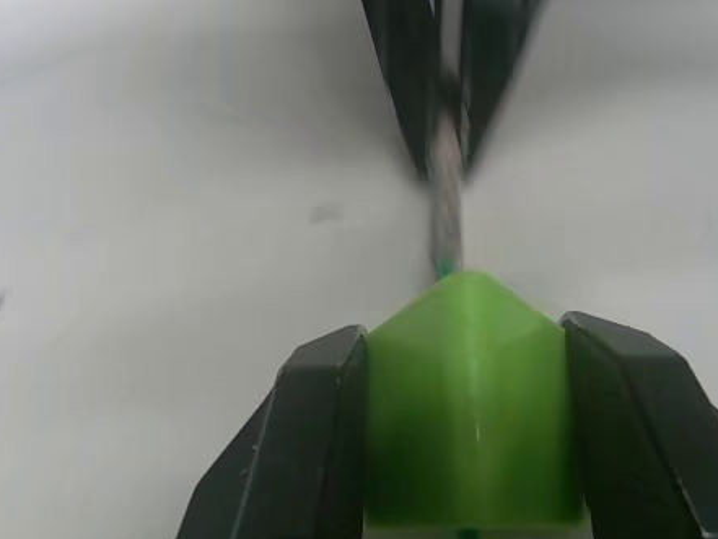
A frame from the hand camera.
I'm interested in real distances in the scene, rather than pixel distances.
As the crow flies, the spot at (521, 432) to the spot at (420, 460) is 0.5 inches.
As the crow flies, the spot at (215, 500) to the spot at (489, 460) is 1.3 inches.
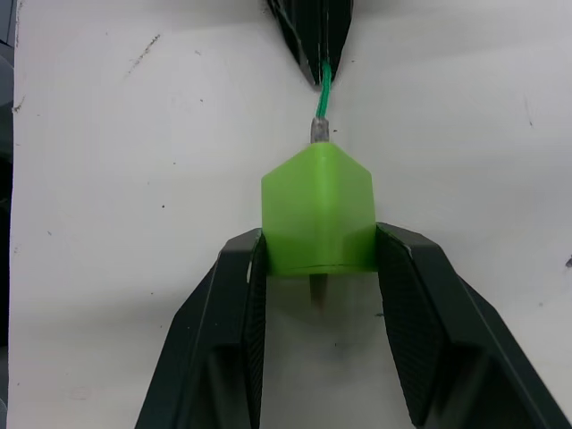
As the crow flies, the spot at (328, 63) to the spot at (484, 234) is 2.9 inches.
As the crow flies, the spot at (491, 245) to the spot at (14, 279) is 5.4 inches.
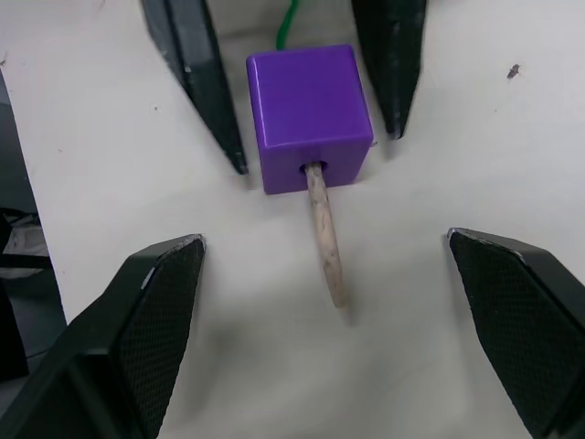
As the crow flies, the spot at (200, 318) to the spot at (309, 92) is 2.6 inches.
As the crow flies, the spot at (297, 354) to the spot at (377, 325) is 0.9 inches.
